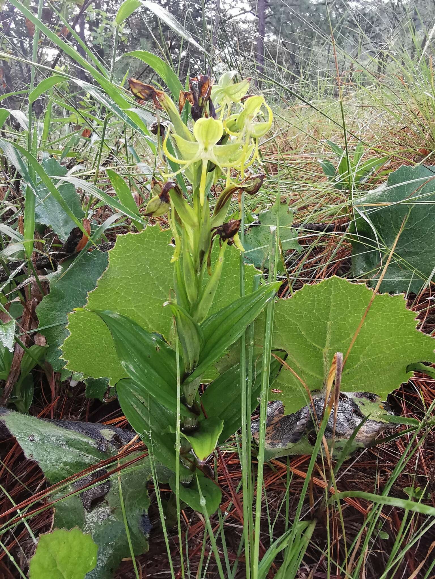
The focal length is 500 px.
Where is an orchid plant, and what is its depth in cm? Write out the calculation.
Position in the image: (192, 260)
Edge pixels: (169, 466), (227, 72)
Size in the image = sqrt((227 - 169)^2 + (466 - 72)^2) = 398 px
Physical size ≈ 25.4 cm
Depth = focal length * physical size / size in the image = 500 * 25.4 / 398 = 31.9 cm
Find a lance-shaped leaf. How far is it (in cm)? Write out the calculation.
Position in the image: (145, 359)
Edge pixels: (109, 311), (188, 416)
Size in the image = sqrt((188 - 109)^2 + (416 - 311)^2) = 131 px
Physical size ≈ 8.7 cm
Depth = focal length * physical size / size in the image = 500 * 8.7 / 131 = 33.2 cm
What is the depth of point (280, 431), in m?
0.40
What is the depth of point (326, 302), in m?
0.36
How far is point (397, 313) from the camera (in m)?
0.35
